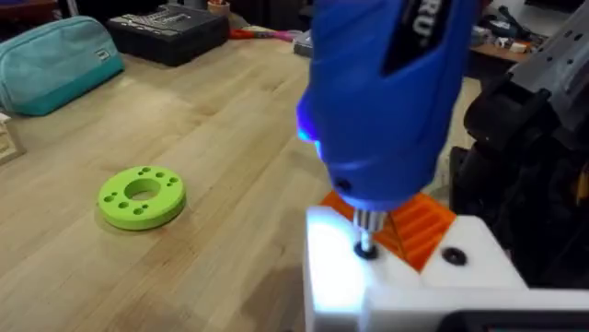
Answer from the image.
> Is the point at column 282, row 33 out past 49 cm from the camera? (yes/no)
Yes.
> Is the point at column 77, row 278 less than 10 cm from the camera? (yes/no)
No.
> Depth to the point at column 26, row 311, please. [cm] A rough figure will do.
~27 cm.
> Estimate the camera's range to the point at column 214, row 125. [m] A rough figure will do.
~0.53 m.
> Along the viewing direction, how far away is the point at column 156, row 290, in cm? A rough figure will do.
~30 cm.
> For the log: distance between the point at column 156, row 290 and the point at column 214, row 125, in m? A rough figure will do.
~0.29 m.
